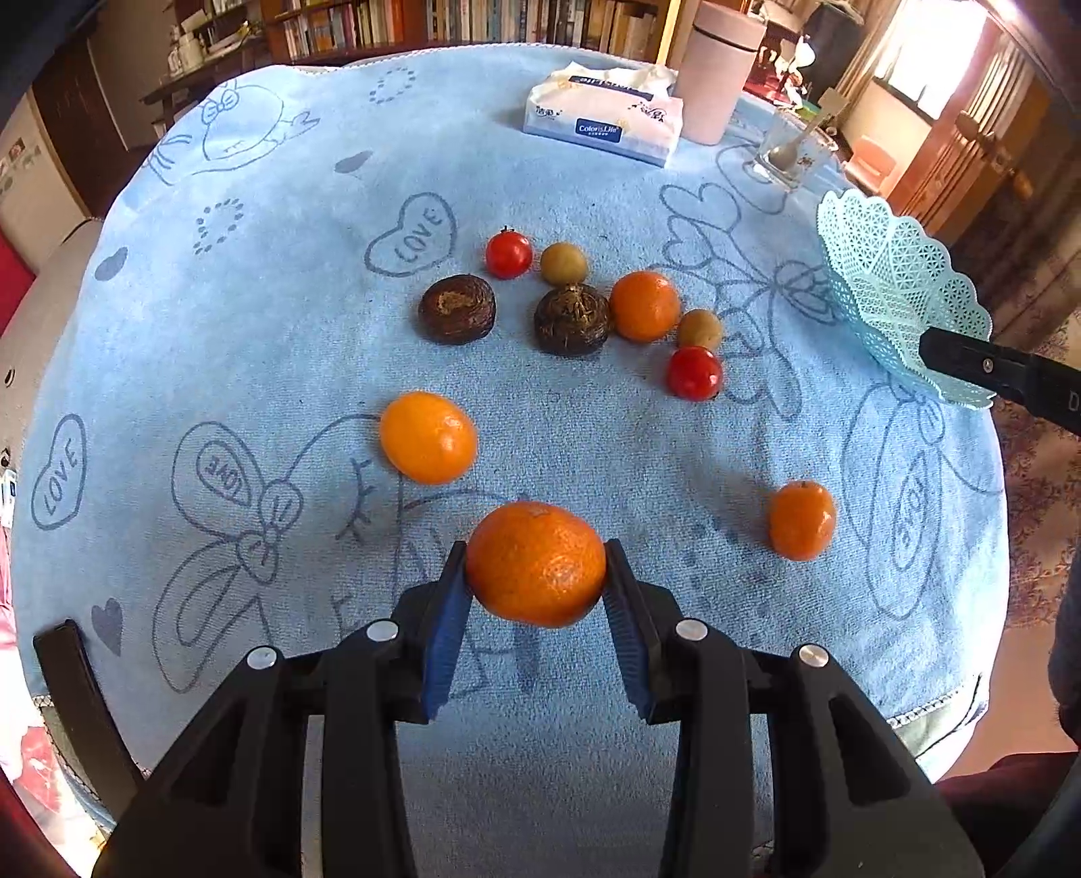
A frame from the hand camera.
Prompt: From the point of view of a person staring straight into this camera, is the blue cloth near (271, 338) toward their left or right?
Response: right

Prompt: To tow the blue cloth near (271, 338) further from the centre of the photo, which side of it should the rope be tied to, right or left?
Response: left

